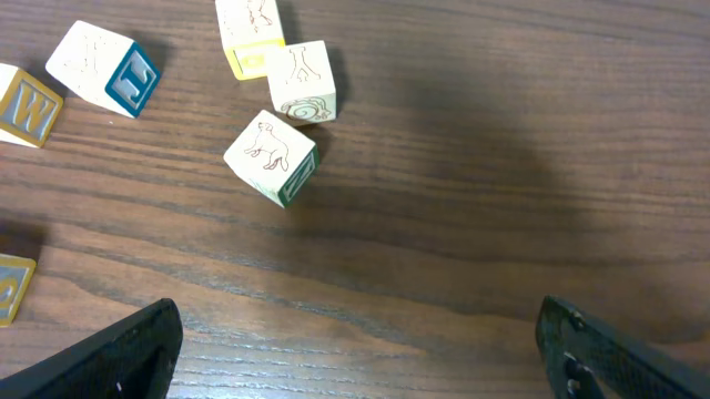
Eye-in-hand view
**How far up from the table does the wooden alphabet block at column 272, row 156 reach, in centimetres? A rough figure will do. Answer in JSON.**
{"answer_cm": 3}

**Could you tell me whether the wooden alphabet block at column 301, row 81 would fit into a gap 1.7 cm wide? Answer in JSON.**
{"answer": false}

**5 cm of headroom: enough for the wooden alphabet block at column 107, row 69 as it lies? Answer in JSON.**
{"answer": true}

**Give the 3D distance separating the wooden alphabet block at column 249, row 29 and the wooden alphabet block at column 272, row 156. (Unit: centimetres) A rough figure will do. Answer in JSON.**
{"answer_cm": 7}

